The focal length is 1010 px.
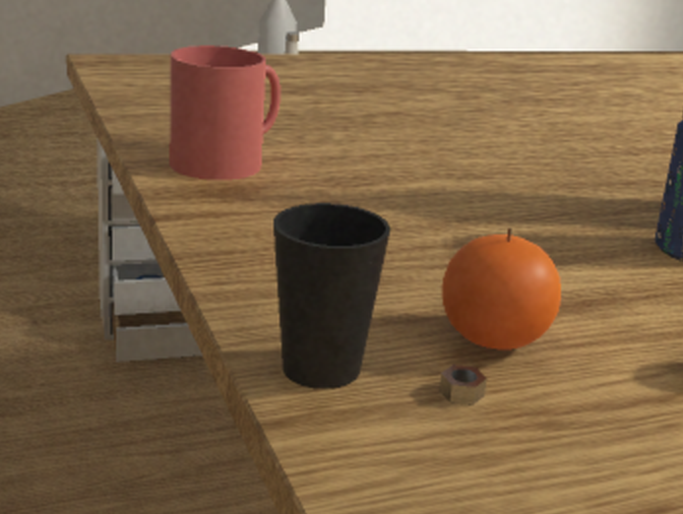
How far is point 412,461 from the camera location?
58.6cm

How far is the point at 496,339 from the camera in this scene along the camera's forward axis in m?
0.68

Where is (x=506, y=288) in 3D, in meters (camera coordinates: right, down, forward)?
(0.110, 0.021, 0.668)

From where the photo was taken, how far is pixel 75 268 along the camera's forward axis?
2.75 metres

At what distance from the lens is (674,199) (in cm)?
86.8

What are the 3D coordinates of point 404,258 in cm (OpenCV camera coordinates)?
(5.3, 0.2, 84.6)

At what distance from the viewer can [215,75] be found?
94.3 centimetres

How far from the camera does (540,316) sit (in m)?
0.68

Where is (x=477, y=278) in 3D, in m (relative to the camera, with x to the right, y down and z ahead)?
(0.091, 0.015, 0.676)

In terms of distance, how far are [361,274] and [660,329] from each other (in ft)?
0.90

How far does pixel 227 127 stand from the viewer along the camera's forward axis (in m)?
0.96

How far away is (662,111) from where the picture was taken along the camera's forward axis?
136.5cm

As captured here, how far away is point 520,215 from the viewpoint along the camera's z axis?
3.141ft
